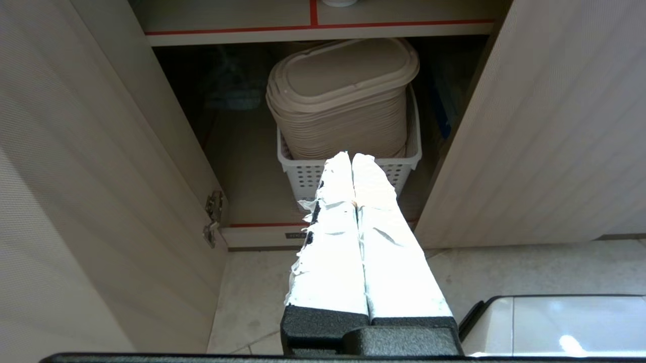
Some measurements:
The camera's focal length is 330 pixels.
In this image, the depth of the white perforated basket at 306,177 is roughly 62.9cm.
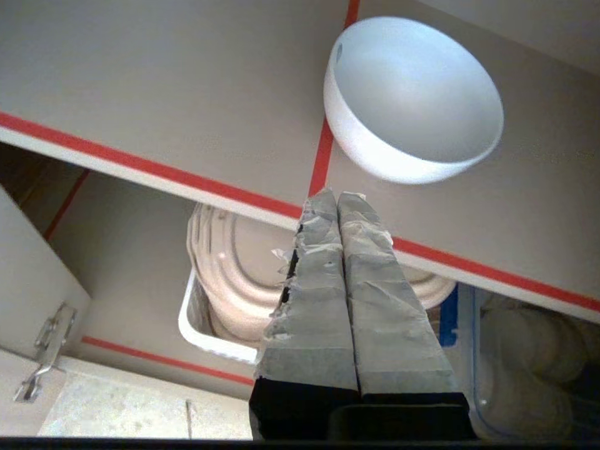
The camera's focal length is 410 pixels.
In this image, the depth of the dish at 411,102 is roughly 29.2cm.
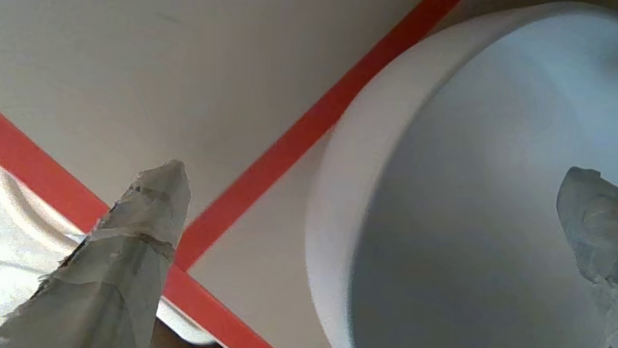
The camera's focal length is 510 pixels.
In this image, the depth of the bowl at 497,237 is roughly 16.5cm.
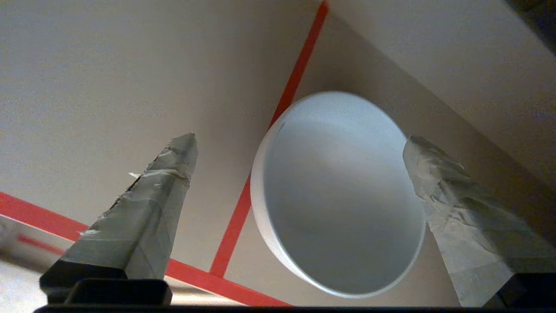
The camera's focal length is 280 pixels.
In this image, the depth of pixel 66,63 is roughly 16.2cm.
